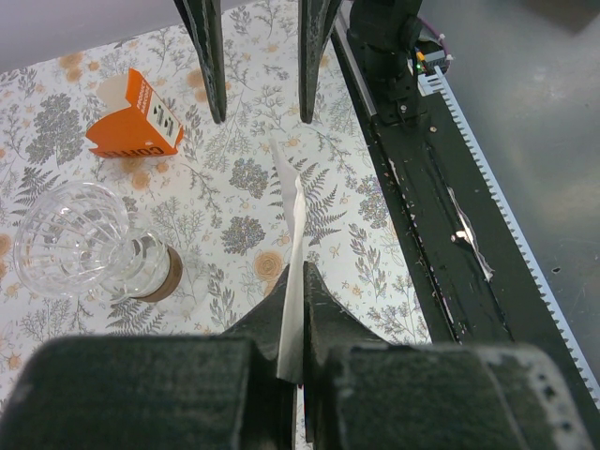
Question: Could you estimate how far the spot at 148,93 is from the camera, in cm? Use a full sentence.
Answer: Relative to the camera, the spot at 148,93 sits at a depth of 49.3 centimetres.

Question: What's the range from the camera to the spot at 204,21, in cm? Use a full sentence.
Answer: Measured from the camera, the spot at 204,21 is 13.8 centimetres away.

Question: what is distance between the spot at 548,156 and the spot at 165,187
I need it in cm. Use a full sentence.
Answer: The direct distance between the spot at 548,156 and the spot at 165,187 works out to 55.6 centimetres.

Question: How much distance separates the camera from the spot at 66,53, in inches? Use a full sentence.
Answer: The estimated depth of the spot at 66,53 from the camera is 28.3 inches.

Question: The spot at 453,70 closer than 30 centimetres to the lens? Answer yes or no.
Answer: no

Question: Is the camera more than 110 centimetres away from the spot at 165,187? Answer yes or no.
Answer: no

